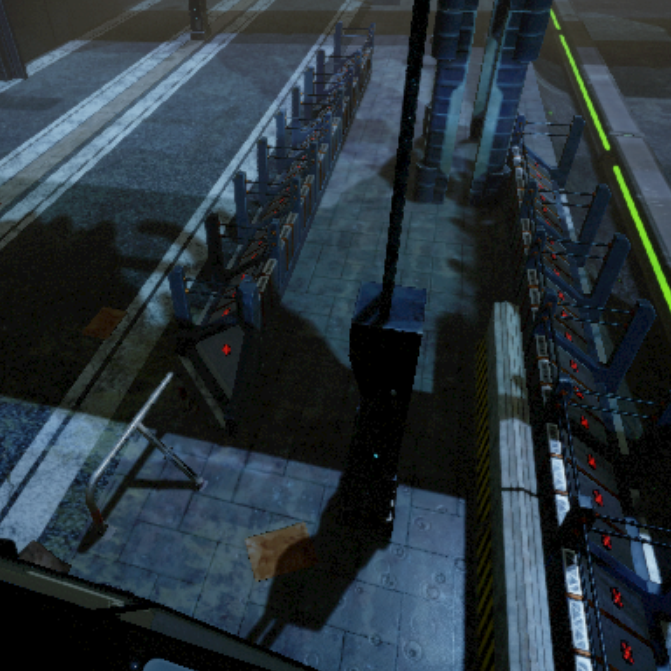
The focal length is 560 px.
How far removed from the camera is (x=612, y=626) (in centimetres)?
449

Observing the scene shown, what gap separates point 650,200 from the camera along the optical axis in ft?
35.3

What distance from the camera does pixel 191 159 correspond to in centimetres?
1093

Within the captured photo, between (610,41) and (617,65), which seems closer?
(617,65)

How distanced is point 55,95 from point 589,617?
15664 millimetres

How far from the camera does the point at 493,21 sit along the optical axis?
32.8 feet

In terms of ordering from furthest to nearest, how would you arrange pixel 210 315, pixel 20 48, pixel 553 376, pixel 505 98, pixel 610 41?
pixel 610 41
pixel 20 48
pixel 505 98
pixel 210 315
pixel 553 376

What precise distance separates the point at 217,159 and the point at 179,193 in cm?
146

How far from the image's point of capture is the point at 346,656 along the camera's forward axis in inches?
185

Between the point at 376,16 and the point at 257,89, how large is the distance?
25.4 feet

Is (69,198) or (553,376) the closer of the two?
(553,376)

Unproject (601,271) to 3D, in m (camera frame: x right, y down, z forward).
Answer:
(3.06, -0.79, 7.17)

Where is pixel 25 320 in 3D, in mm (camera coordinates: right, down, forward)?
(-4364, -204, 7260)

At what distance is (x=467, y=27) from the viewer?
25.6 ft

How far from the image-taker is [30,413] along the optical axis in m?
6.14

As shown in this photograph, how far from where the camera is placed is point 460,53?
8044 mm

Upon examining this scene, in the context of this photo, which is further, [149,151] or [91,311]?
[149,151]

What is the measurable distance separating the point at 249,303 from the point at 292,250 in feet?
8.02

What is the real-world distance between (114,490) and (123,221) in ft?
17.5

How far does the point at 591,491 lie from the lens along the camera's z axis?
17.3ft

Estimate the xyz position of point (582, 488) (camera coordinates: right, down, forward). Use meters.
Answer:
(2.01, 1.26, 5.23)

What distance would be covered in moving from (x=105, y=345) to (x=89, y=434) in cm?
143

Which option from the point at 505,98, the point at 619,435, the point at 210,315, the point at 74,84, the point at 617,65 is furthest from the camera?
the point at 617,65
